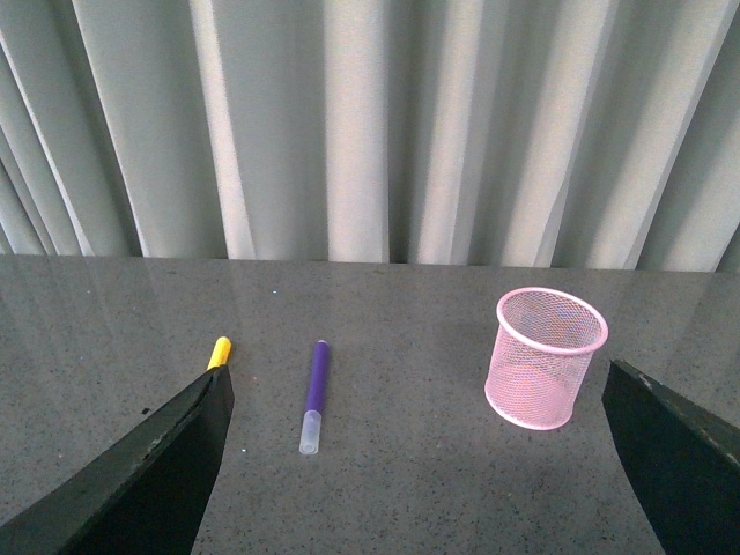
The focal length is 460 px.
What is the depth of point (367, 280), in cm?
62.8
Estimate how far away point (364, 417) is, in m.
0.415
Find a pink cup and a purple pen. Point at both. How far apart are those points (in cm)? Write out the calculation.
Pink cup: at (550, 332), depth ≈ 42.9 cm
Purple pen: at (315, 399), depth ≈ 42.3 cm
Difference in the image plane ≈ 22.7 cm
Depth difference = 42.9 - 42.3 = 0.6 cm
Total distance = √(difference in the image plane² + depth difference²) = √(22.7² + 0.6²) = 22.7 cm
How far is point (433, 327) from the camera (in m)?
0.537
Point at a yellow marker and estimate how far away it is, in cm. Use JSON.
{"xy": [220, 353], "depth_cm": 46.9}
